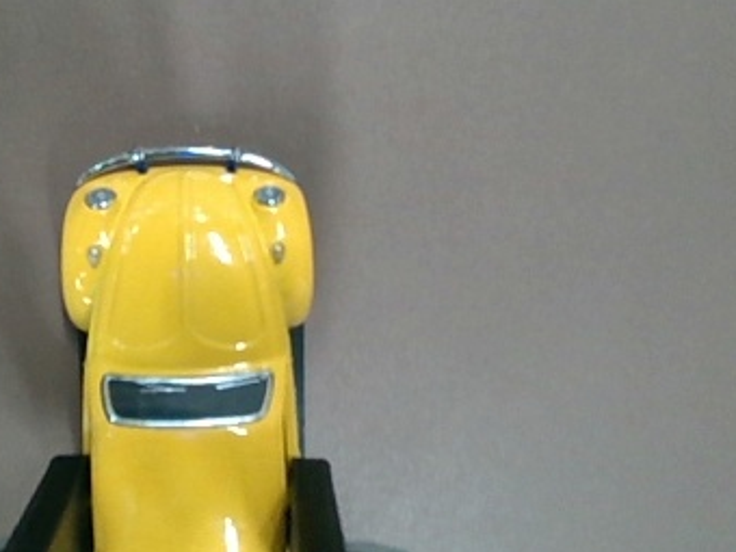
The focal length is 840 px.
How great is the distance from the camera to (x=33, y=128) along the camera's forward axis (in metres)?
0.156

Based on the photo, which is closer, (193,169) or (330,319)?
(193,169)

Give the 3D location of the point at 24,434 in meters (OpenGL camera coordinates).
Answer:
(-0.072, -0.033, -0.171)

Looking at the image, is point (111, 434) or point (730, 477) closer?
point (111, 434)

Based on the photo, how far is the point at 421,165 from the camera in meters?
0.175

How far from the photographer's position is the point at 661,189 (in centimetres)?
18.8

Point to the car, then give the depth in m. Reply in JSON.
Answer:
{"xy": [182, 427], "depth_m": 0.144}

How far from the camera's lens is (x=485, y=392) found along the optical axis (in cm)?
19.1

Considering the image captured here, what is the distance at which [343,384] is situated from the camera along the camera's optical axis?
0.602ft

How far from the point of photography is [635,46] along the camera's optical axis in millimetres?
179

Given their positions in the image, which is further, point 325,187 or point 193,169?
point 325,187

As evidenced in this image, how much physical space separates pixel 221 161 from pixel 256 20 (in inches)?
1.14

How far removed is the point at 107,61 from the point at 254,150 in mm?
34

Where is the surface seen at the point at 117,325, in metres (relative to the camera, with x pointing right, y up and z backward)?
(-0.043, -0.009, -0.141)

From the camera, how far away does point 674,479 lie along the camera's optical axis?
0.207m

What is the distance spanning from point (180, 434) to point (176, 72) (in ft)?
0.227

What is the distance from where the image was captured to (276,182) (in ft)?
0.508

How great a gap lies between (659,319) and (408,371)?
57mm
